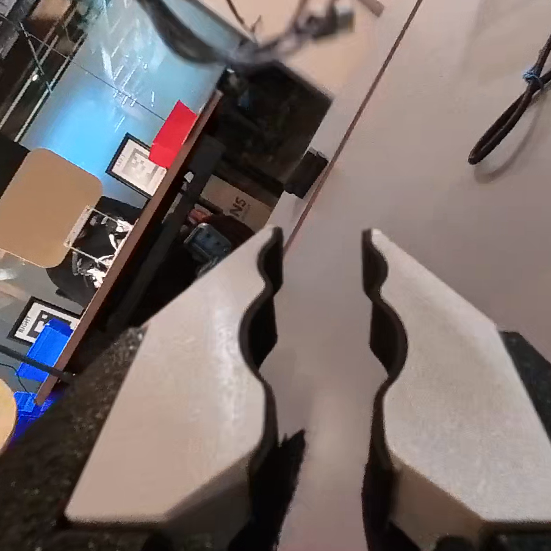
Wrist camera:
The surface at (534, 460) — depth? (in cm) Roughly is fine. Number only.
7
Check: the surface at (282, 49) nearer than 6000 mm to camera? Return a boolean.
true
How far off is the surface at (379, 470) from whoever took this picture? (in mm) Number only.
71
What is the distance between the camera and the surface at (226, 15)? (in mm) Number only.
3999
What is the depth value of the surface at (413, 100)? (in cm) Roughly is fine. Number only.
42
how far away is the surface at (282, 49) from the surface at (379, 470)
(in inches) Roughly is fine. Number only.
176
